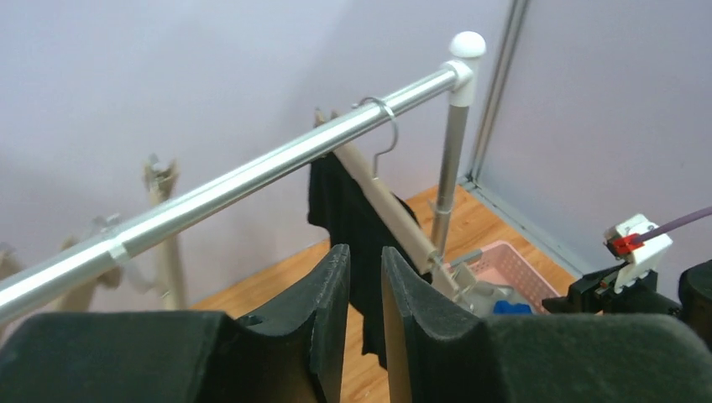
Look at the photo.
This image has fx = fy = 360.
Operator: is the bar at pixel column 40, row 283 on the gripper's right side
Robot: no
